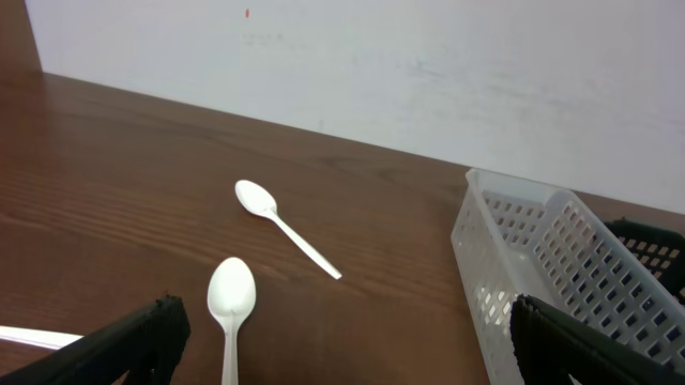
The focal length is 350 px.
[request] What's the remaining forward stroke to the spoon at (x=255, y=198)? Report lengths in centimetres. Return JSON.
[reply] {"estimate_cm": 27.6}
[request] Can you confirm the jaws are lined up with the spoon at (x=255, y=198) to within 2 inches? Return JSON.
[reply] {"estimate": false}
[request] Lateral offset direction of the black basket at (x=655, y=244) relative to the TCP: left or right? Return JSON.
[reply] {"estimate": "right"}
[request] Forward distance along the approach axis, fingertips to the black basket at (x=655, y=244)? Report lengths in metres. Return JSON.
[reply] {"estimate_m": 0.231}
